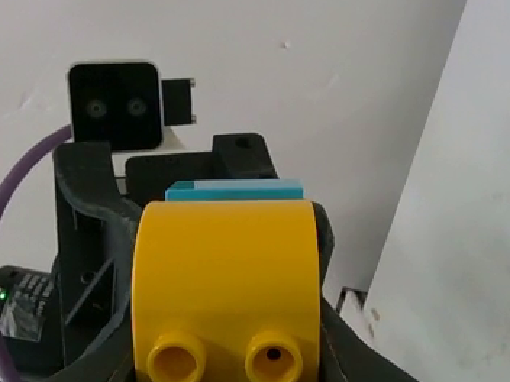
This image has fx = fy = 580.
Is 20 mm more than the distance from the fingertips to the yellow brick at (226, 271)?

No

